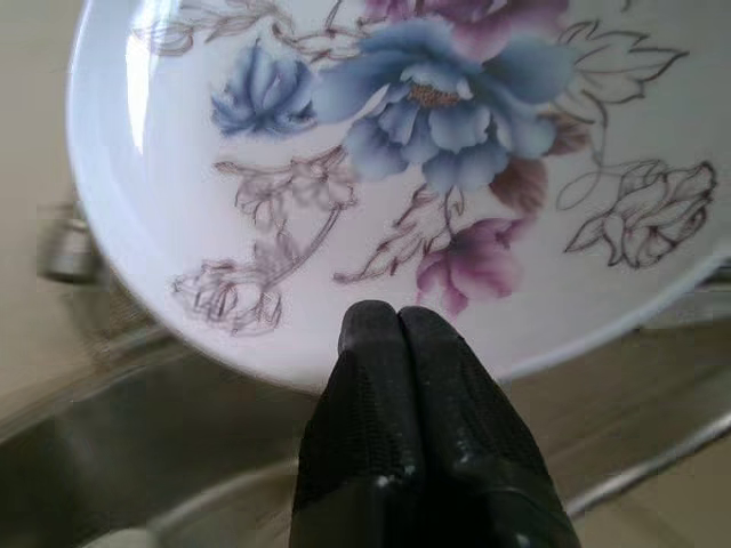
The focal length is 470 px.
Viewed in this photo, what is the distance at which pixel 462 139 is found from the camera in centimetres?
13.8

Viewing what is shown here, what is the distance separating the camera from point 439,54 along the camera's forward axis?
144 millimetres

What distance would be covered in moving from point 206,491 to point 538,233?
397mm

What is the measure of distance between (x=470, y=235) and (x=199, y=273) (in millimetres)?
90

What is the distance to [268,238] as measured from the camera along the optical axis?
0.160 m

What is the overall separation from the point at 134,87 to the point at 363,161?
93 mm

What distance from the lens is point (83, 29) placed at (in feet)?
0.544

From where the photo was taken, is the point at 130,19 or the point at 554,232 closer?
the point at 554,232

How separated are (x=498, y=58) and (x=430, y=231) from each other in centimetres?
5.3

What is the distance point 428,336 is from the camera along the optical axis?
7.7 cm

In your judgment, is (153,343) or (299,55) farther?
(153,343)

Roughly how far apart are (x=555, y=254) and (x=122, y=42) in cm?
16.9

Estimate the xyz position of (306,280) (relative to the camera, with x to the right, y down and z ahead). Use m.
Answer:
(-0.021, 0.002, 0.152)

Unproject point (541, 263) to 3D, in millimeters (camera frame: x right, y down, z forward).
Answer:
(45, -3, 121)

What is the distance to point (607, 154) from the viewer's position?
12.1 centimetres

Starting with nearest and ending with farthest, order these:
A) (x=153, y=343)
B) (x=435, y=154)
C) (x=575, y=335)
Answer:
(x=575, y=335), (x=435, y=154), (x=153, y=343)

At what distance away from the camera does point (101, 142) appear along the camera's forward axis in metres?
0.166

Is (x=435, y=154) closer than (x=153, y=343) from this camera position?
Yes

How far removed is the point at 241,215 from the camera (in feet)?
0.538

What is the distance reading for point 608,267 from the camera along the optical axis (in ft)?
0.371

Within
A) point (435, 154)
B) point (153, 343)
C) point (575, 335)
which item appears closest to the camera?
point (575, 335)

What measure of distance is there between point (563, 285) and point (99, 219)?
0.490ft

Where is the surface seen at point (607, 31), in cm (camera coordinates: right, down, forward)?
(6.2, -6.4, 12.1)
